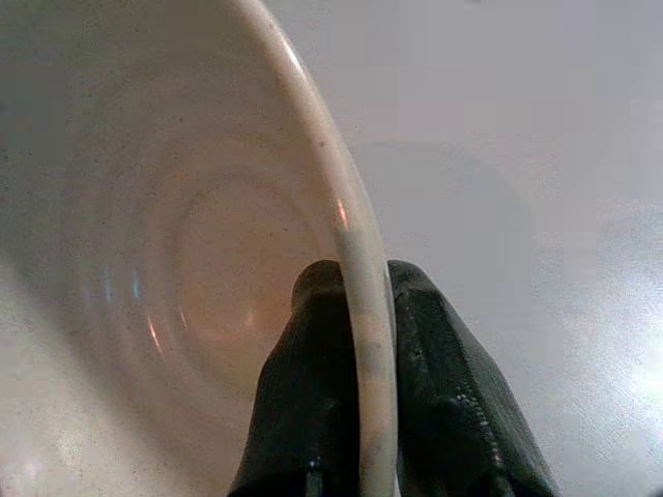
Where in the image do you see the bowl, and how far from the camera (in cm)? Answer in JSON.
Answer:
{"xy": [155, 259], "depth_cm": 13.8}

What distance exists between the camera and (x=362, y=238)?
60mm

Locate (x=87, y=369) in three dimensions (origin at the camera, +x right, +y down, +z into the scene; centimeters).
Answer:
(-8.1, 4.1, 14.1)

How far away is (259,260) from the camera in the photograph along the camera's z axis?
0.12m

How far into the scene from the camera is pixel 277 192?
113mm

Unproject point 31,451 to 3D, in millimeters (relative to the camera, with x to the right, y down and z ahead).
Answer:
(-95, 65, 134)

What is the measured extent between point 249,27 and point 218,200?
0.07 meters

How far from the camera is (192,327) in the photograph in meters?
0.14

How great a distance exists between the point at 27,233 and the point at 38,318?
2.9 cm

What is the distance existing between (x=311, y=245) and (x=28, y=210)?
0.09m

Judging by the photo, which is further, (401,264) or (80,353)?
(80,353)

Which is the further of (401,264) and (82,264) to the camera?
(82,264)

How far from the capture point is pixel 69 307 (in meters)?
0.14

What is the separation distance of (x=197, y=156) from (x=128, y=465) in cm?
10.0

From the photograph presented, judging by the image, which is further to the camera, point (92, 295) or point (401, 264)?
point (92, 295)

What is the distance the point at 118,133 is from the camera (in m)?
0.12

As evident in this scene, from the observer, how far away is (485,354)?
66 mm

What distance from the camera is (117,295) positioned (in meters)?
0.14
